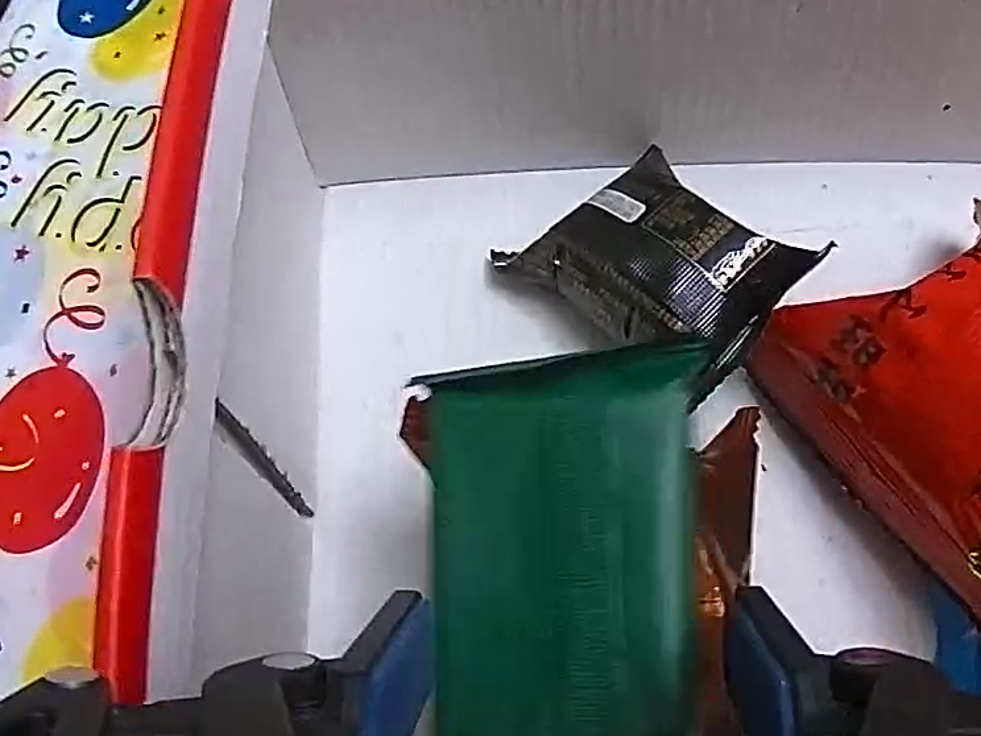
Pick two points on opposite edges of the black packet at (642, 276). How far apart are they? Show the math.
Real span: about 4.0 cm
Edge pixels: (606, 332), (697, 196)
Apparent span = sqrt((697 - 606)^2 + (332 - 196)^2) = 164 px
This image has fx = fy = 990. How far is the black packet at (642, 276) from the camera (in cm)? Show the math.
Depth = focal length * real span / apparent span = 990 * 4.0 / 164 = 24.1 cm
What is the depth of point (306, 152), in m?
0.259
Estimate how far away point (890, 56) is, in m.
0.240
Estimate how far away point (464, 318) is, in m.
0.261
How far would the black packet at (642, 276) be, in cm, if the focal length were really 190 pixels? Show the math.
Depth = focal length * real span / apparent span = 190 * 4.0 / 164 = 4.6 cm
